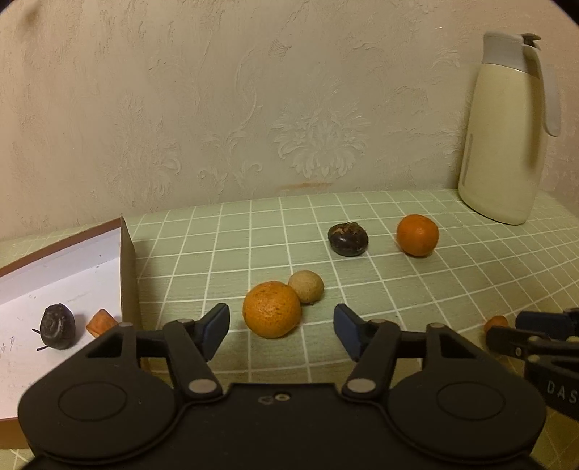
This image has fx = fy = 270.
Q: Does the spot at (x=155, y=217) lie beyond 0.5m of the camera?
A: No.
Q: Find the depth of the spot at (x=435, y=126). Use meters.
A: 0.342
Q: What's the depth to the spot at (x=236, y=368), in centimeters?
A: 16.3
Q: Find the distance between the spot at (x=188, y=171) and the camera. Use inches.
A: 14.0
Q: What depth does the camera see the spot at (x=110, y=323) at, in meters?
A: 0.171
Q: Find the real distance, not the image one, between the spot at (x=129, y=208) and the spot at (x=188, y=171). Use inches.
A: 4.7
